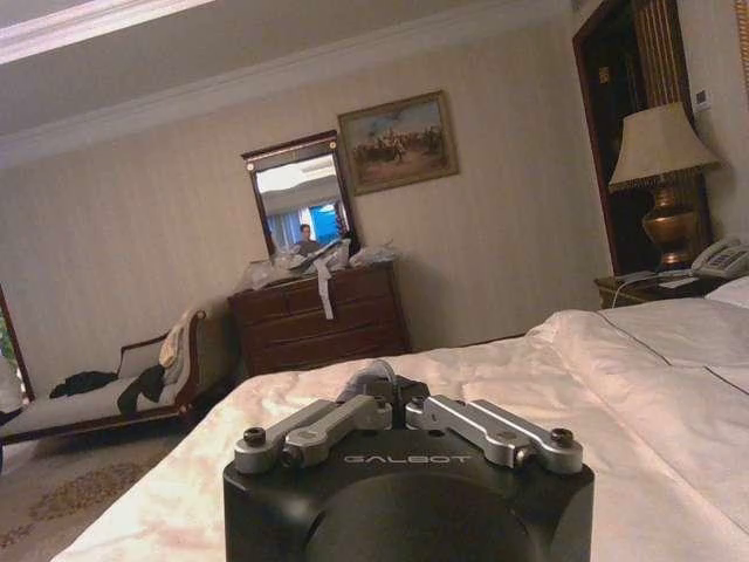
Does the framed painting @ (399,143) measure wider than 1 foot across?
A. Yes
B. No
A.

